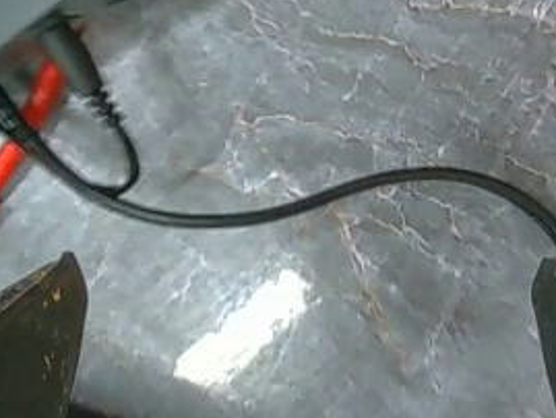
Check whether the distance from the camera to point <490, 207> is below 400 millimetres. Write 1 for yes and 0 for no.
1
Depth reading at point <106, 392> (mm)?
234 millimetres
Find the distance between point <325, 363> and point <490, 207>. [mm]
62 millimetres
I need to know if point <410, 394> is closer than 90 millimetres to the camera. Write 1 for yes and 0 for no.
0
what is distance of point <172, 317> to the camera
[mm]
226 millimetres
how far point <106, 392> from point <344, 7>
[mm]
126 millimetres
What's the camera's distance to point <437, 13> (mm)?
198 millimetres
